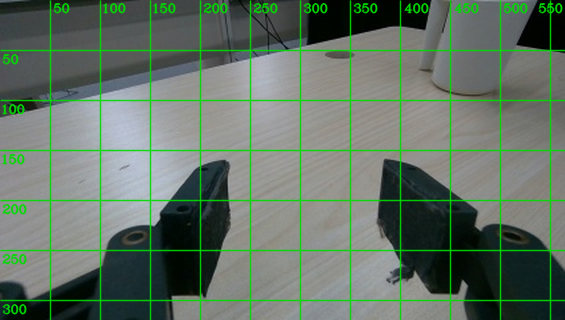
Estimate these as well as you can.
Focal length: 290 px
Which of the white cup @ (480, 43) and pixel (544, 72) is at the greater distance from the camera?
pixel (544, 72)
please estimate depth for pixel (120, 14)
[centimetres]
125.0 centimetres
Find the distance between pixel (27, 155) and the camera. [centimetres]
26.5 centimetres
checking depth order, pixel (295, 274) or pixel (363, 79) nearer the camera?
pixel (295, 274)
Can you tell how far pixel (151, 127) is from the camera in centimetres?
29.9 centimetres
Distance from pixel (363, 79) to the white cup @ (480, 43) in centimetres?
13.3 centimetres
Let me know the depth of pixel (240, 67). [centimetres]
44.5 centimetres
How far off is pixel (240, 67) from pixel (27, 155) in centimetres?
28.4 centimetres
